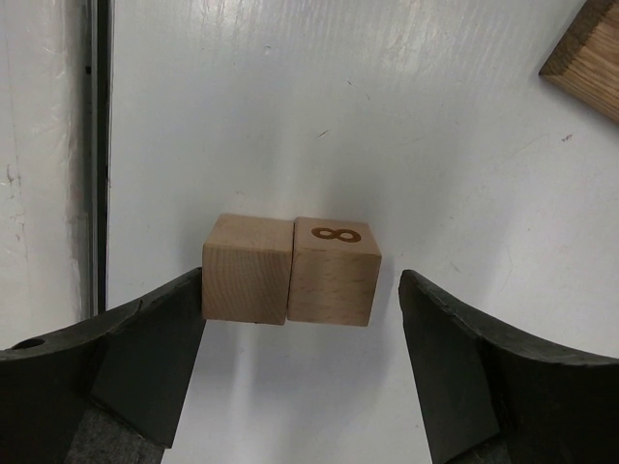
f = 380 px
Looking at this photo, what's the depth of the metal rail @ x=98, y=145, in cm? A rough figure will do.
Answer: 14 cm, roughly.
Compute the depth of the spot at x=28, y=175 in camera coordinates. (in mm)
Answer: Maybe 137 mm.
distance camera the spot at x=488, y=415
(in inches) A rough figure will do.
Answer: Around 3 in.
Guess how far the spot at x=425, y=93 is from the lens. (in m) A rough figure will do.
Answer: I'd estimate 0.14 m.
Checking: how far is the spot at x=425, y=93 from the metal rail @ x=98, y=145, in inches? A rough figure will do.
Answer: Just about 5 in.
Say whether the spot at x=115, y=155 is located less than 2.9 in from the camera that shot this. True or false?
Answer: false
